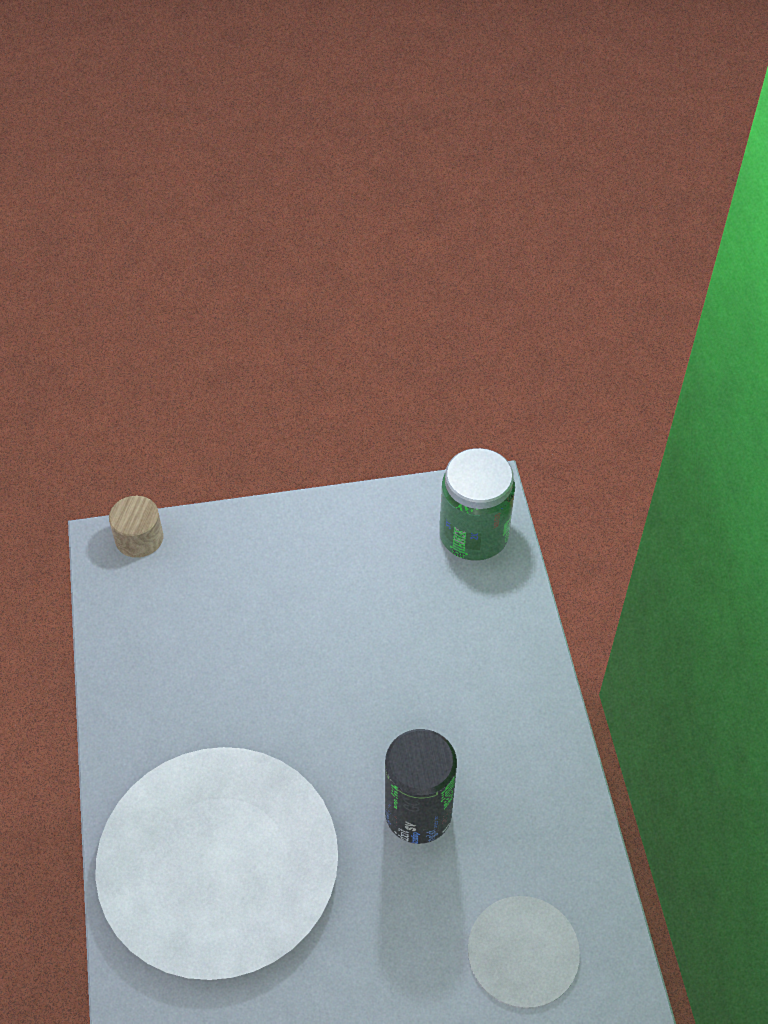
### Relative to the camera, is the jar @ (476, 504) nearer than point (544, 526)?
Yep.

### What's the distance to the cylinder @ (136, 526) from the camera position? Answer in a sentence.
The depth is 4.9 feet.

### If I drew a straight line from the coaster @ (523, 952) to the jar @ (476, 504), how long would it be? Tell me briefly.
approx 1.5 feet

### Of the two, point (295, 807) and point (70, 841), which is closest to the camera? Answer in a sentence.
Pretty sure it's point (295, 807).

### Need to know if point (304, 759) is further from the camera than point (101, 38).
Nope.

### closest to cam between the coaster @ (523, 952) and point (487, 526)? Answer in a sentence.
The closer one is the coaster @ (523, 952).

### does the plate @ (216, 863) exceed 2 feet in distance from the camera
Yep.

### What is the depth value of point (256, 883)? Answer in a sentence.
I'd say 4.3 feet.

